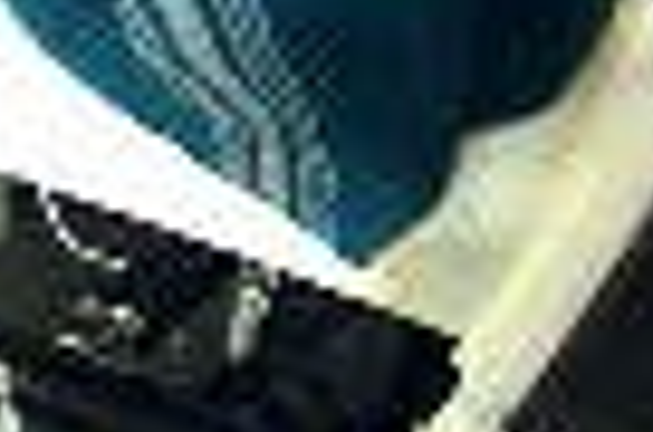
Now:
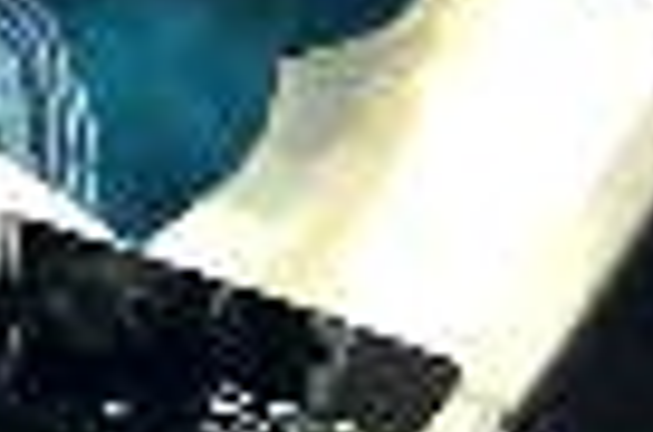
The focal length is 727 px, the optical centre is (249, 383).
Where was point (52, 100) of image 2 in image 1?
[305, 165]
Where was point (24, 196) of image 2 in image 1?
[273, 246]
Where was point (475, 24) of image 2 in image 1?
[620, 108]
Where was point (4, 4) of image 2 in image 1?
[273, 88]
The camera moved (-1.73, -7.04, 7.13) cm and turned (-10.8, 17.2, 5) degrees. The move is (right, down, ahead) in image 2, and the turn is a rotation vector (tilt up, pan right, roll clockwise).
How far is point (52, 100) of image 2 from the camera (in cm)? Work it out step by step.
Same point in image 1: (305, 165)
Lens distortion: too large to triangulate
Depth ≈ 23.8 cm
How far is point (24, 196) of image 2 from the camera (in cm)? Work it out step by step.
Same point in image 1: (273, 246)
Lens distortion: too large to triangulate
Depth ≈ 32.9 cm
